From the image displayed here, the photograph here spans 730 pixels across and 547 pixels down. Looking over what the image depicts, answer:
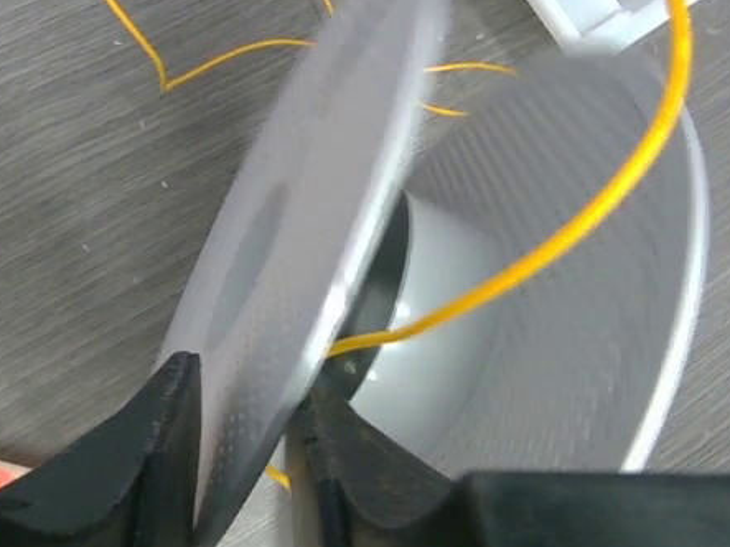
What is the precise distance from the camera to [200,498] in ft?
0.410

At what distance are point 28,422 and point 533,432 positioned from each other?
0.204m

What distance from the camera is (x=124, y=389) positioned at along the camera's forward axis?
0.287m

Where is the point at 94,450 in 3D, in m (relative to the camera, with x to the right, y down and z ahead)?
(-0.035, 0.023, 0.088)

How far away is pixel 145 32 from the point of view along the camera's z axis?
0.298m

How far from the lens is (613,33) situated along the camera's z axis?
0.340m

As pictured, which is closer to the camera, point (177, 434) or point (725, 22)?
point (177, 434)

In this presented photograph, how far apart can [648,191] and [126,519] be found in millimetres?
109

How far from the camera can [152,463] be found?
8.6cm

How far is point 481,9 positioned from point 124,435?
32.2cm

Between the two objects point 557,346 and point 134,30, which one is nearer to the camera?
point 557,346

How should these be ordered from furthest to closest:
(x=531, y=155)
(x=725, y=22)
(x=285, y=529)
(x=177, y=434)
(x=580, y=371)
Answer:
(x=725, y=22)
(x=285, y=529)
(x=531, y=155)
(x=580, y=371)
(x=177, y=434)

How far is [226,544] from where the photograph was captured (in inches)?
11.84

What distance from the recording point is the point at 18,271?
0.892 ft

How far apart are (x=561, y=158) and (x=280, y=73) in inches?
7.42

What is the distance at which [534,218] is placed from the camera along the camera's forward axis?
0.566 ft

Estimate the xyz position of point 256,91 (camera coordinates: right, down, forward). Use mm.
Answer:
(-49, -81, 316)

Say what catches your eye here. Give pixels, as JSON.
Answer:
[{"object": "thin yellow-orange cable", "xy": [630, 180]}]
